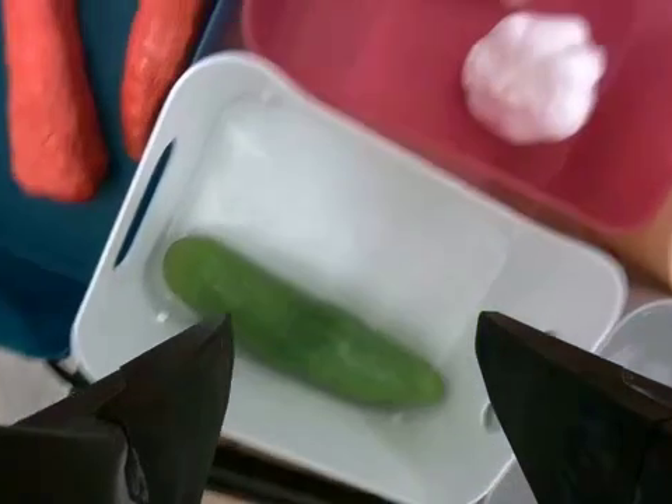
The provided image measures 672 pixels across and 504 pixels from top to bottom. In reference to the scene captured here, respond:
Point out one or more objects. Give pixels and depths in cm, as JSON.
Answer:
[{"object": "white basket", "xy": [324, 182], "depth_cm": 24.1}]

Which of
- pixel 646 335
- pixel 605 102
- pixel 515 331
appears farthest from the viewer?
pixel 646 335

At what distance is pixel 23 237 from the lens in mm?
226

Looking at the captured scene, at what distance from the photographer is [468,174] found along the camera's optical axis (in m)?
0.187

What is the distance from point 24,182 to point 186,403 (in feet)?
0.549

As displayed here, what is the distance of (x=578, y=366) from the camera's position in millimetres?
77

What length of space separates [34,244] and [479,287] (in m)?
0.245

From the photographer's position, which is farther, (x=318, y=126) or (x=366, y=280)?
(x=366, y=280)

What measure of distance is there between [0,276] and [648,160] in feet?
0.995

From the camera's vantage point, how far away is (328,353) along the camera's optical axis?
0.224m

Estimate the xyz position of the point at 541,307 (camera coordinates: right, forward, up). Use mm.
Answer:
(99, 225, -27)

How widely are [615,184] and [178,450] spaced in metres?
0.222

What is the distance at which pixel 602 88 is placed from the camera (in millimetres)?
244

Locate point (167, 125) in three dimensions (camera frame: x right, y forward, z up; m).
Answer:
(-0.060, 0.157, 0.045)

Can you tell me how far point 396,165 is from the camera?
24.3 centimetres

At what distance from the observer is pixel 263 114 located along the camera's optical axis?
0.745 feet

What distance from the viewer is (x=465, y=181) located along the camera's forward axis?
191 millimetres

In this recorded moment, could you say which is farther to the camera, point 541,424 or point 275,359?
point 275,359
